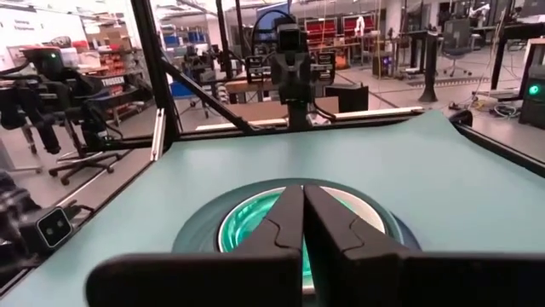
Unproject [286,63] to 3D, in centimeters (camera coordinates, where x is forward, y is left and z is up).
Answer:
(55.0, -2.9, 18.2)

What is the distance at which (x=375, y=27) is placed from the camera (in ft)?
15.526

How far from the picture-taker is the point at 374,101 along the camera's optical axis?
3922 mm

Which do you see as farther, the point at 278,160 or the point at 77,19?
the point at 77,19

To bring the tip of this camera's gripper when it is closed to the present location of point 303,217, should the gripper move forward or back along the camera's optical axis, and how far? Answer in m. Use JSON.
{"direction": "back", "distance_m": 0.024}

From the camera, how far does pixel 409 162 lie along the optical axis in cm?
53.1

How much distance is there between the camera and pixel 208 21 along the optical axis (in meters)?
4.321

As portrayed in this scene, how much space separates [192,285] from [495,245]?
39.6cm

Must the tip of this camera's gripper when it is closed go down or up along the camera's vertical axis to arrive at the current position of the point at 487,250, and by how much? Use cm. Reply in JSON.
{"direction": "down", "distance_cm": 9.0}

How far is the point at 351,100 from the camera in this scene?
2.592 metres

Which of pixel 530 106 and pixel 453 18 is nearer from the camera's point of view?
pixel 530 106

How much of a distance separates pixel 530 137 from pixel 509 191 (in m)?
3.210

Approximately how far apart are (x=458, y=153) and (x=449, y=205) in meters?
0.198

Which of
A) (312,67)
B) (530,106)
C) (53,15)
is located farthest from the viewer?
(53,15)

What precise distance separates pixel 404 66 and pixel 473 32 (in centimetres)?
108.4

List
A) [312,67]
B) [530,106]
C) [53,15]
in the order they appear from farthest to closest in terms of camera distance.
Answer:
[53,15], [530,106], [312,67]

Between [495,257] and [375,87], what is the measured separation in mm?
4996

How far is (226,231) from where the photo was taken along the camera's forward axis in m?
0.332

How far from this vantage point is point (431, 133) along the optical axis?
65.2cm

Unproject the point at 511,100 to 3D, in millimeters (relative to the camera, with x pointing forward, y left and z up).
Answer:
(3387, -2969, 674)

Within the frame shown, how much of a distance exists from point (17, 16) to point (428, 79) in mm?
5921

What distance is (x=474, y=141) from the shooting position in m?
0.585

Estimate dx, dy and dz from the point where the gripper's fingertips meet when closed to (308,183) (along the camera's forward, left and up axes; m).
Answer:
(0.315, -0.046, -0.026)

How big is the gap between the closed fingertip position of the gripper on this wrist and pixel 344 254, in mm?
51

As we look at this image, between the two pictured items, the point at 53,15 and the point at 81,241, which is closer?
the point at 81,241

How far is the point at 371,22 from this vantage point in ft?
15.471

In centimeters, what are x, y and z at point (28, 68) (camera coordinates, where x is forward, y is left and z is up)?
(73.0, 65.0, 22.9)
